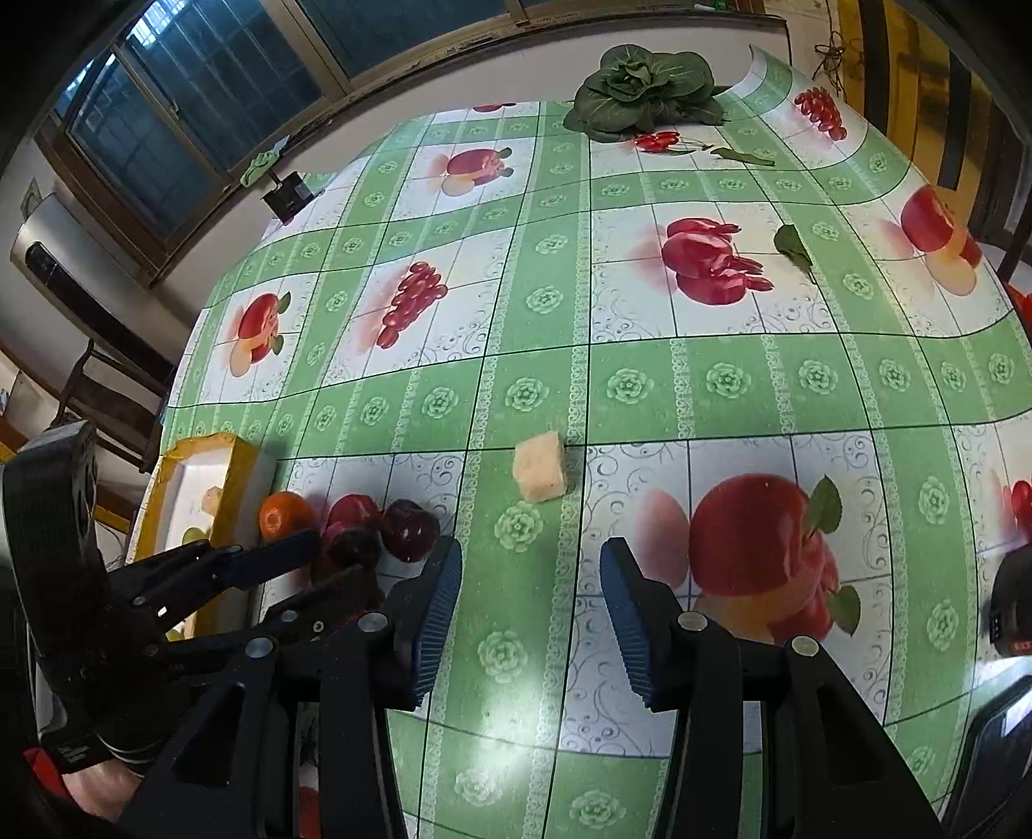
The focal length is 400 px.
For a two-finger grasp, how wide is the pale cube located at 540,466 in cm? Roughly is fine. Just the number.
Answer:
2
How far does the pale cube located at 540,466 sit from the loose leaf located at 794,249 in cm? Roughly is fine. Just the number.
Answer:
21
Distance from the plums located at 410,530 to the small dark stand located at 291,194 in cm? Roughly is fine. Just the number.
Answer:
50
